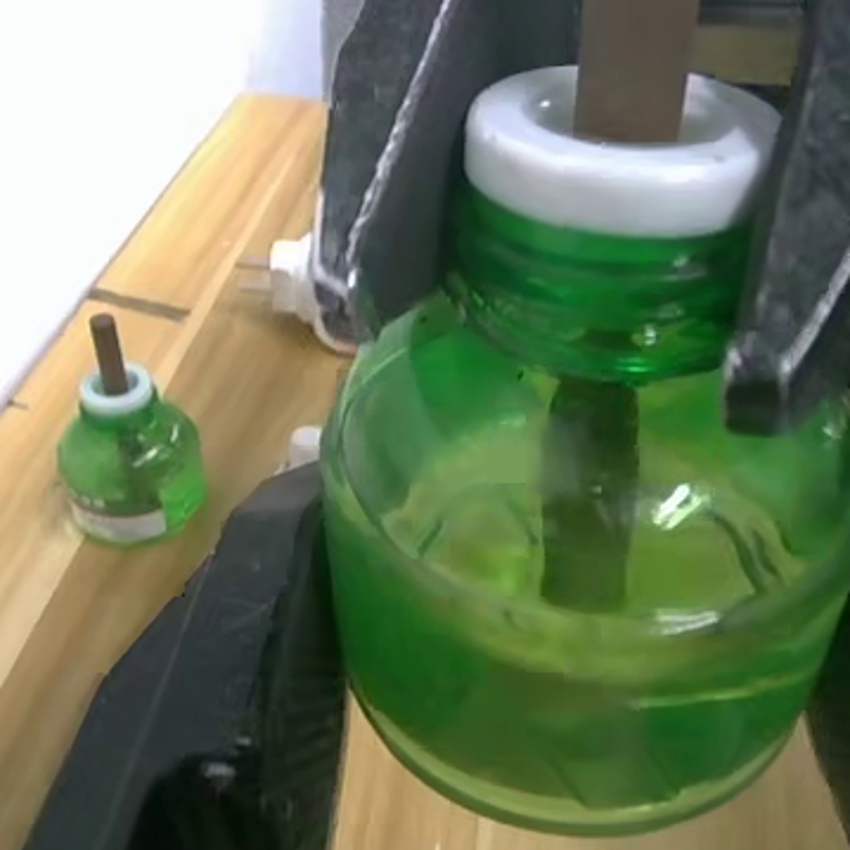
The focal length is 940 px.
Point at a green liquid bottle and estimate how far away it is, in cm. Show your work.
Location: (569, 702)
Edge pixels: (477, 811), (738, 92)
Apparent size = √((738 - 477)² + (811 - 92)²) = 765 px
Physical size ≈ 5.9 cm
Distance from the camera = focal length × physical size / apparent size = 940 × 5.9 / 765 = 7.2 cm
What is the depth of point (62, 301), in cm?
37.4
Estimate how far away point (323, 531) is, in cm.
7.7
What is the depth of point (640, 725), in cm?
6.9
